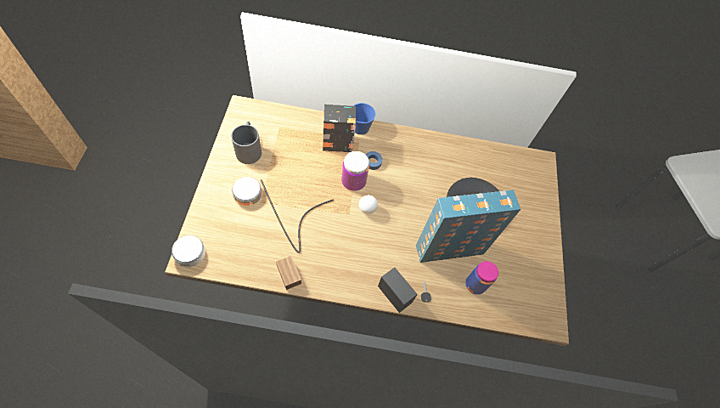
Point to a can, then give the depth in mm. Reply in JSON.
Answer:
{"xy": [246, 190], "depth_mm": 1366}

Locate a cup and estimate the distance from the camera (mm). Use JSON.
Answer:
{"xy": [363, 116], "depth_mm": 1552}

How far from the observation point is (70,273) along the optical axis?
7.156 ft

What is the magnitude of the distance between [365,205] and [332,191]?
0.130 m

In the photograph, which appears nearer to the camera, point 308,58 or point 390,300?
point 390,300

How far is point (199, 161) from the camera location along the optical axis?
2.537 metres

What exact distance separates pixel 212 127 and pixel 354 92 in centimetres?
120.2

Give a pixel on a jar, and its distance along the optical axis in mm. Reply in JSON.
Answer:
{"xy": [481, 277], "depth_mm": 1217}

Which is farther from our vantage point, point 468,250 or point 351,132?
point 351,132

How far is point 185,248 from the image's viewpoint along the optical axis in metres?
1.263

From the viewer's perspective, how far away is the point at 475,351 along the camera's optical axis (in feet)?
7.128

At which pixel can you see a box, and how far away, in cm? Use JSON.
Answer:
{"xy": [465, 224], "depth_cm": 115.2}

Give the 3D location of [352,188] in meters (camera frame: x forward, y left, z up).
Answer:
(1.418, 0.022, 0.048)

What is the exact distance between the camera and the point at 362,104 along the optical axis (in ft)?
4.968

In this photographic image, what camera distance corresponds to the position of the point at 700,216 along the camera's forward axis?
2107 mm

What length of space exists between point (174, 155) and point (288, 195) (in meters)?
1.405

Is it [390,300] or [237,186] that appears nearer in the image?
[390,300]

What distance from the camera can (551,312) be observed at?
1.305m

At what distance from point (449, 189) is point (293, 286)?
0.566 metres

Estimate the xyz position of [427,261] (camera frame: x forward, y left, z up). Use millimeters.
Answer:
(1341, -195, -165)

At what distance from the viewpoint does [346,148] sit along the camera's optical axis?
1.487 m
